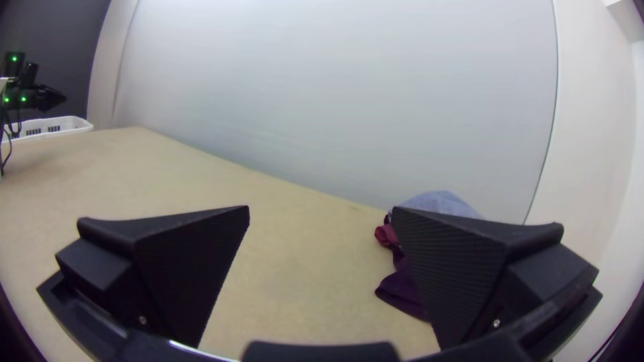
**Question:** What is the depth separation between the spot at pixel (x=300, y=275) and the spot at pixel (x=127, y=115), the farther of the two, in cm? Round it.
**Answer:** My estimate is 52 cm.

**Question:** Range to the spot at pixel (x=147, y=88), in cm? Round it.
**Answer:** Looks like 74 cm.

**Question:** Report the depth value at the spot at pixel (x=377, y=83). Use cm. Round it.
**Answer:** About 58 cm from the camera.

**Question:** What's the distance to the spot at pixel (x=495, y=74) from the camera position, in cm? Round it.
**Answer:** 50 cm.

